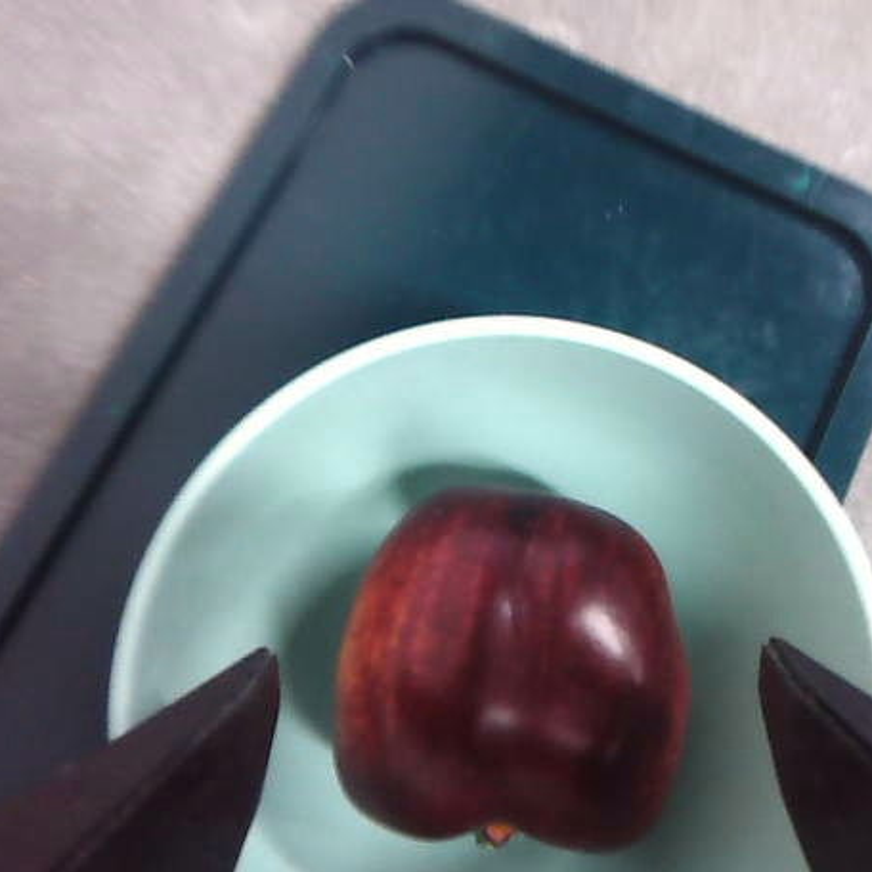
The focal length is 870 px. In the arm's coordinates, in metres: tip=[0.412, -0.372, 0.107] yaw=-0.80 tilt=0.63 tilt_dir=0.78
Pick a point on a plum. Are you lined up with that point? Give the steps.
Plum: pixel (513, 672)
Spot straight below the gripper: (530, 673)
Offset right in the image: about -0.003 m
Offset up in the image: about 0.000 m
Image right, in the arm's axes = (cos(yaw), sin(yaw)) = (cos(-0.80), sin(-0.80)) = (0.697, -0.717)
Image up, in the arm's axes = (-sin(yaw), cos(yaw)) = (0.717, 0.697)
Move = offset right * image right + offset up * image up = -0.003 * (0.697, -0.717) + 0.000 * (0.717, 0.697) = (-0.002, 0.002) m
Target = tip + move = (0.412, -0.372) + (-0.002, 0.002) = (0.410, -0.370) m
Length of the move = sqrt((-0.002)^2 + 0.002^2) = 0.003 m
Lined up (within 0.02 m)? 0.003 < 0.02, so yes
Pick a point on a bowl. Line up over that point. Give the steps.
Bowl: pixel (224, 553)
Spot straight below the gripper: (530, 673)
Offset right in the image: about -0.055 m
Offset up in the image: about 0.022 m
Image right, in the arm's axes = (cos(yaw), sin(yaw)) = (cos(-0.80), sin(-0.80)) = (0.697, -0.717)
Image up, in the arm's axes = (-sin(yaw), cos(yaw)) = (0.717, 0.697)
Move = offset right * image right + offset up * image up = -0.055 * (0.697, -0.717) + 0.022 * (0.717, 0.697) = (-0.023, 0.055) m
Target = tip + move = (0.412, -0.372) + (-0.023, 0.055) = (0.389, -0.317) m
Length of the move = sqrt((-0.023)^2 + 0.055^2) = 0.060 m
Lined up before the move (within 0.02 m)? 0.060 >= 0.02, so no
